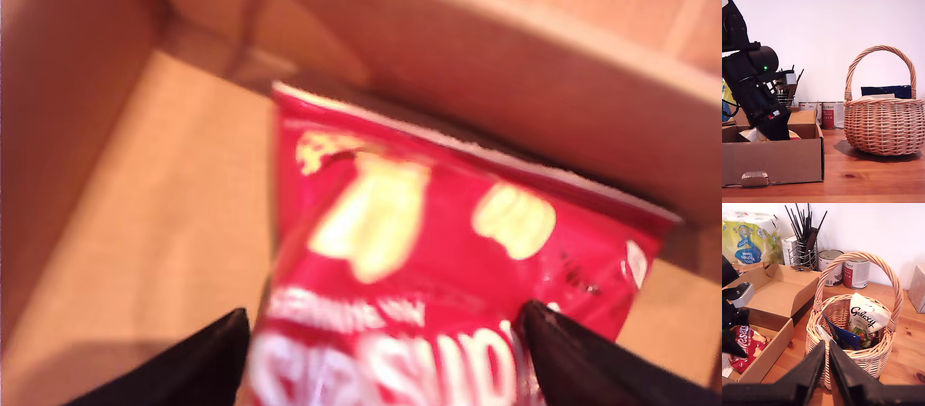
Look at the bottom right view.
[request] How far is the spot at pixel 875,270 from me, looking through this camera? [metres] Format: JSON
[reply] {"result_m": 0.790}
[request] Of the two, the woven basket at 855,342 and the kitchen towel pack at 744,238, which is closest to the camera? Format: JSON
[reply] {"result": "woven basket"}
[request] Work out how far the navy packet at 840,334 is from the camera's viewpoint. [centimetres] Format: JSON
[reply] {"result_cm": 35.7}
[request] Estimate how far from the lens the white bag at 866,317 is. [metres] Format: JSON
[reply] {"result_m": 0.438}
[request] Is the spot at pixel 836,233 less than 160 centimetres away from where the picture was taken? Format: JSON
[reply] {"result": true}
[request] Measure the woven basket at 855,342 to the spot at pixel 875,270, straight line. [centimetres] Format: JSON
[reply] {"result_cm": 52.3}
